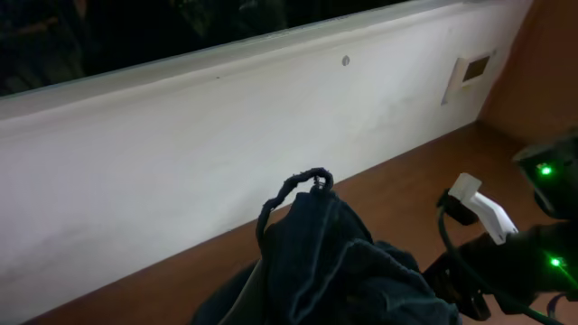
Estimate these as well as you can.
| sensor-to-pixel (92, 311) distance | 22 inches |
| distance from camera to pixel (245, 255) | 24 inches |
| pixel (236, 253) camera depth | 25 inches |
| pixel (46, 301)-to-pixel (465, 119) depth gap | 14 inches |
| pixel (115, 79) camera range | 16 inches |
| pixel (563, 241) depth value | 10 inches |
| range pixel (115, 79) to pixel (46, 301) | 18 inches |
